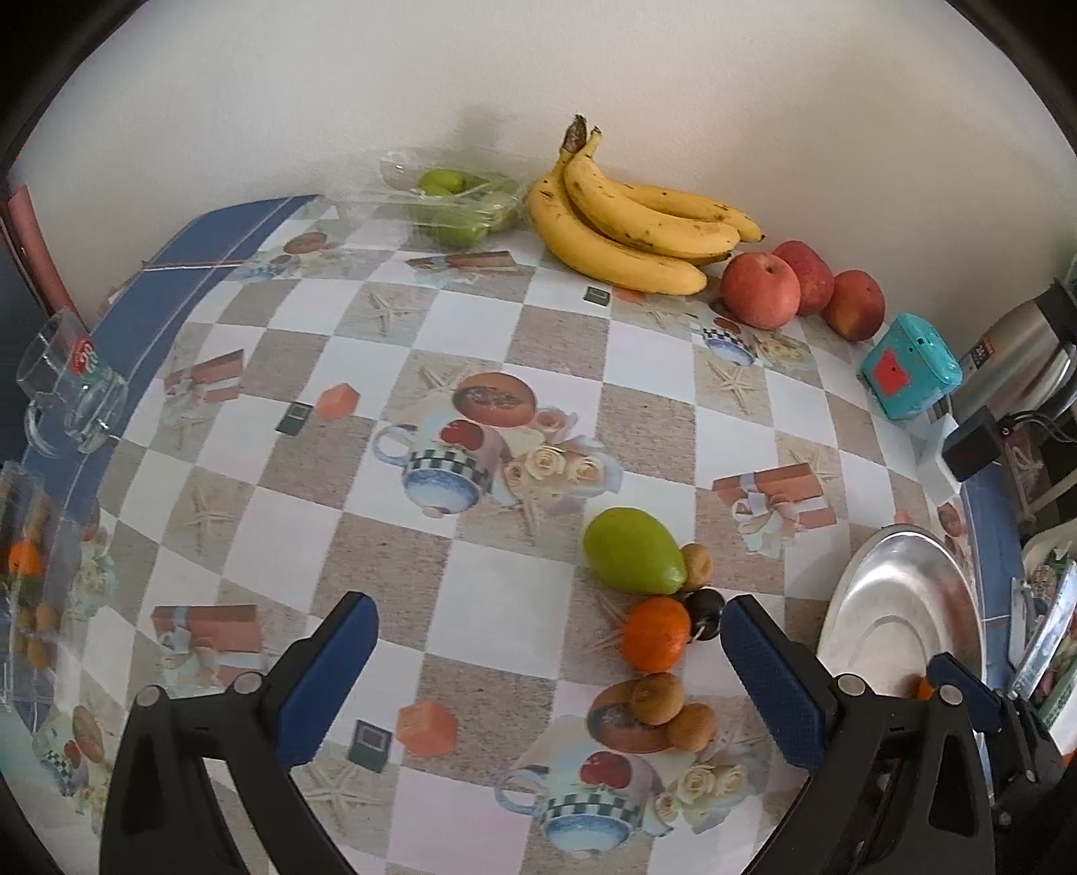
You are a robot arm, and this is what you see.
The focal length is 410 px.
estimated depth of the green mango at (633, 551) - 18.7 centimeters
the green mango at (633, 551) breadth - 4.9 centimeters
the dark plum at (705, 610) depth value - 18.6 centimeters
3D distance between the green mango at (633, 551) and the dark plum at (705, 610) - 5.0 centimeters
